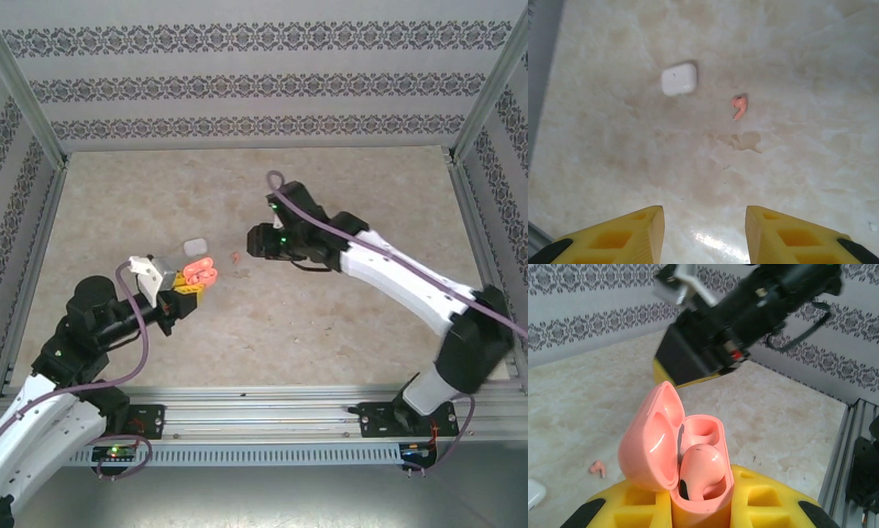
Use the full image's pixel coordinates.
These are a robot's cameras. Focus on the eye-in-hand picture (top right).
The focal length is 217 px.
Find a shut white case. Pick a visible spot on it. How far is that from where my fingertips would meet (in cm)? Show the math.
Where the fingertips would meet: at (705, 215), depth ≈ 9.3 cm
Shut white case: at (678, 78), depth ≈ 32.0 cm
Ahead = object depth - fingertip depth = 32.0 - 9.3 = 22.7 cm
Right of the fingertips ≈ -3.8 cm
Down from the fingertips ≈ -11.7 cm
Distance = √(ahead² + right² + down²) = √(22.7² + (-3.8)² + (-11.7)²) = 25.8 cm
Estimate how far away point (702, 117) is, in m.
0.318
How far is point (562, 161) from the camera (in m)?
0.462
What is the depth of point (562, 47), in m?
0.512
